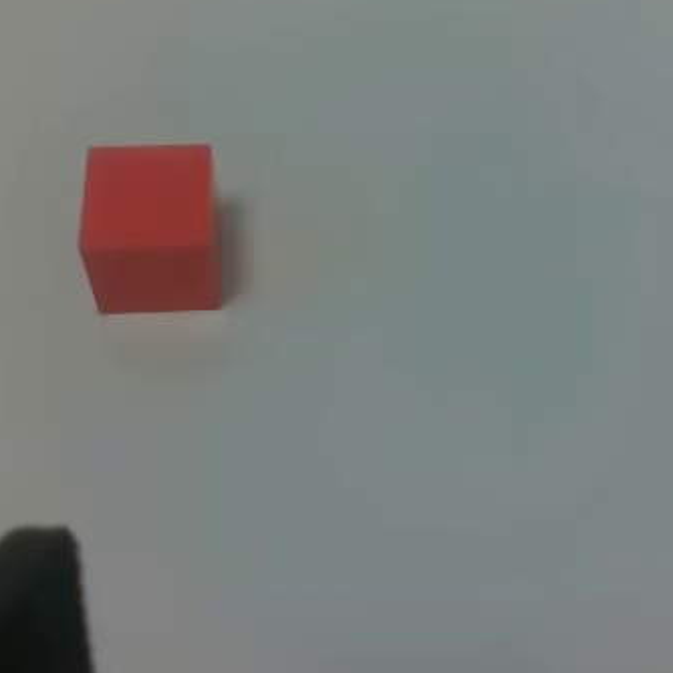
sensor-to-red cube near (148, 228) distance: 15 inches
